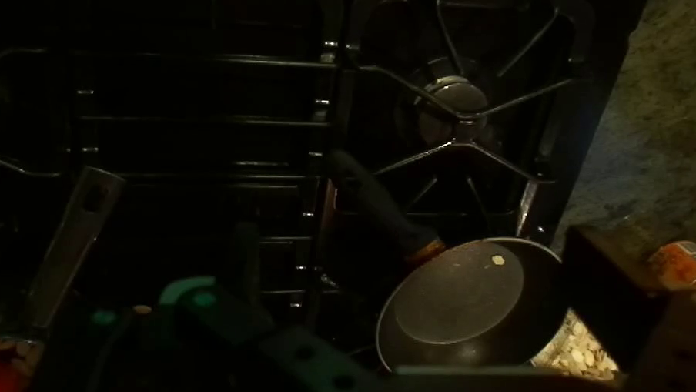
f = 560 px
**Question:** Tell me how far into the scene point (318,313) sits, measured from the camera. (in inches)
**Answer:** about 23.5 in

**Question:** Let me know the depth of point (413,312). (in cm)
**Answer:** about 59.5 cm

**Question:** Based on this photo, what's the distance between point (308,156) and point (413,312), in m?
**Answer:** about 0.207 m

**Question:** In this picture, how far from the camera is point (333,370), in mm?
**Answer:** about 88 mm

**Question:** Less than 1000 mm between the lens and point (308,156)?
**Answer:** yes

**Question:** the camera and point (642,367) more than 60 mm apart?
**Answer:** yes

